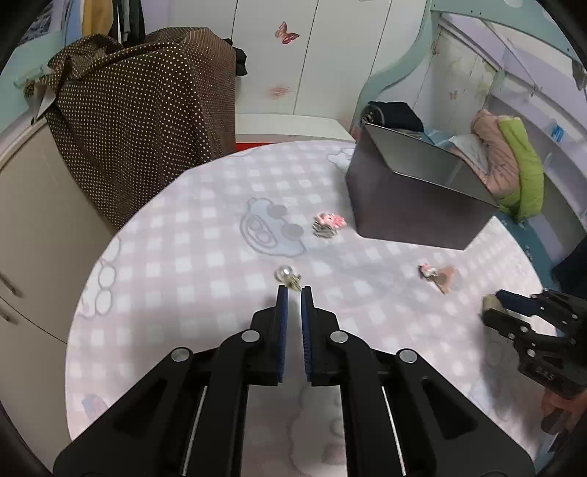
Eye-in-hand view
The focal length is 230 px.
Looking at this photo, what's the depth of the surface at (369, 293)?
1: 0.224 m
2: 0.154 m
2
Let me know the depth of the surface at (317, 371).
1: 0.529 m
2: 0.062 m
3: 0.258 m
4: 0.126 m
2
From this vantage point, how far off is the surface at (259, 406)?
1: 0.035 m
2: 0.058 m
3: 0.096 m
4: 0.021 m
3
